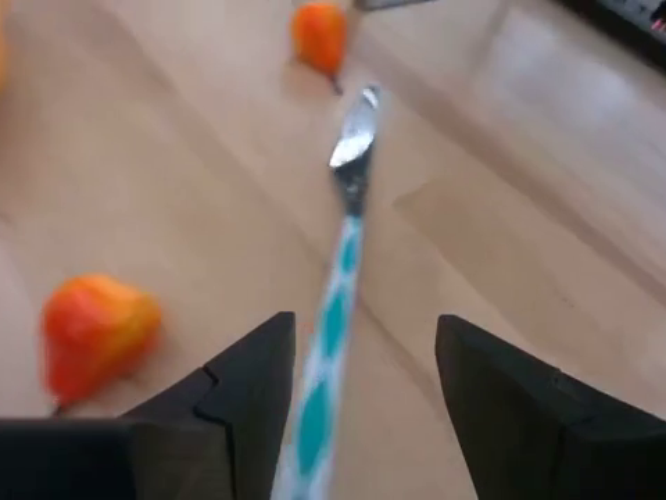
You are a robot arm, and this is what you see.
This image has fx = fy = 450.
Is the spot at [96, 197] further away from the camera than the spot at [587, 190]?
No.
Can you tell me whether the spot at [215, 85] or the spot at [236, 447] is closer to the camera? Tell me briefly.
It looks like the spot at [236, 447] is nearer.
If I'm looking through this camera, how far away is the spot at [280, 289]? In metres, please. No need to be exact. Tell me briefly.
Roughly 0.17 m.
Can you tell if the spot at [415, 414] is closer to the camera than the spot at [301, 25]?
Yes.
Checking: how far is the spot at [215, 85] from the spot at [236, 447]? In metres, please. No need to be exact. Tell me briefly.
I get 0.20 m.
